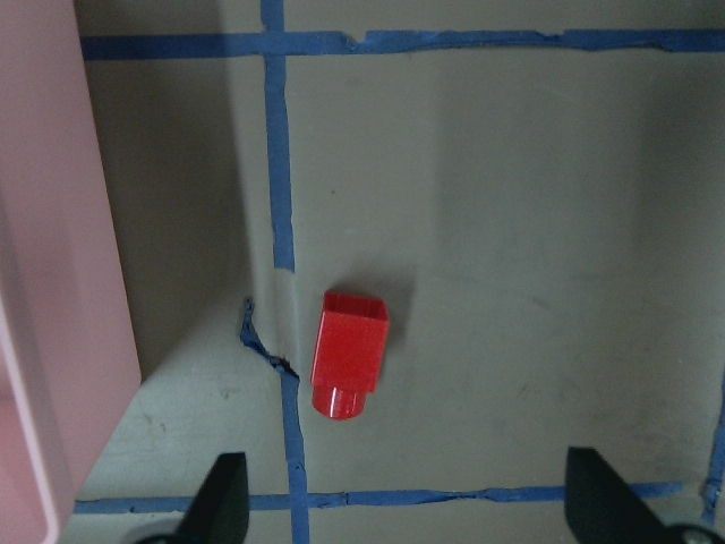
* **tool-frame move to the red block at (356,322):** left 1.6 centimetres, up 2.6 centimetres, forward 8.1 centimetres
